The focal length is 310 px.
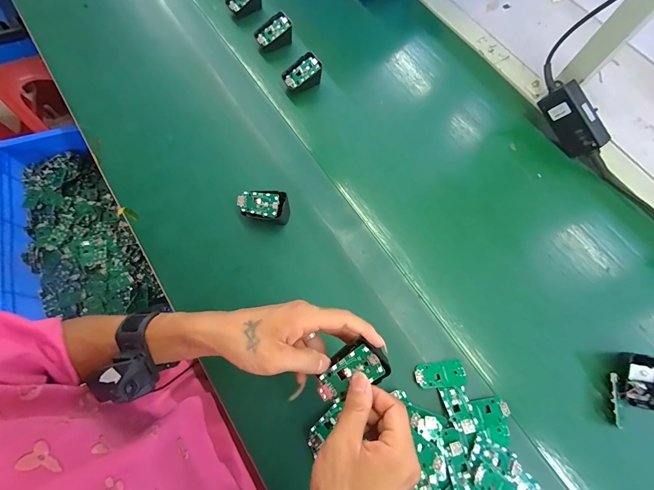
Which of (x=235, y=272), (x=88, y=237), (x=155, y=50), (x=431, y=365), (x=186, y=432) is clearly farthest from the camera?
(x=88, y=237)

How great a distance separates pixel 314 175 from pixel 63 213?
73.9 centimetres

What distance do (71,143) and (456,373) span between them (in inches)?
41.55

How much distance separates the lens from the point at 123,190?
19.56 inches

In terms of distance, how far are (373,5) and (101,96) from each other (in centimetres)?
57.0

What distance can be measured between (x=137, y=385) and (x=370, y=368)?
0.678 ft

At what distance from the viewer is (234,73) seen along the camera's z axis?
0.540m

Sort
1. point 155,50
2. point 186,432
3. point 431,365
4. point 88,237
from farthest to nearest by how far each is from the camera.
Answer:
point 88,237 > point 155,50 > point 431,365 > point 186,432

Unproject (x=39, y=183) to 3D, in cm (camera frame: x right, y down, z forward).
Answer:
(-76.5, -16.5, 82.2)

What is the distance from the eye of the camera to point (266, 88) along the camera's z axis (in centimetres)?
56.5

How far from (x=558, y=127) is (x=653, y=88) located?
0.291m

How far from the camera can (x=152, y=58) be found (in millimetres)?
575

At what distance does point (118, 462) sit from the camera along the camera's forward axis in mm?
247

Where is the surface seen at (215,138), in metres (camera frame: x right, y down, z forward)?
(-0.194, -0.184, 0.533)

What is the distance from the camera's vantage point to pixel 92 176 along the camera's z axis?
2.840 feet

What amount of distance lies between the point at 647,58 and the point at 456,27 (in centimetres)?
39.9

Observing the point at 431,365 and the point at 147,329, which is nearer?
the point at 147,329

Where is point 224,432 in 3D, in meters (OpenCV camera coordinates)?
(-0.143, 0.263, 0.432)

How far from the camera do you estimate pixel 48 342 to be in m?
0.301

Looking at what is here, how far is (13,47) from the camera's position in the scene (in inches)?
32.16

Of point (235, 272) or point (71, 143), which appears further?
point (71, 143)

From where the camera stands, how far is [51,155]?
0.832 metres

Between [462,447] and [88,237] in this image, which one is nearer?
[462,447]
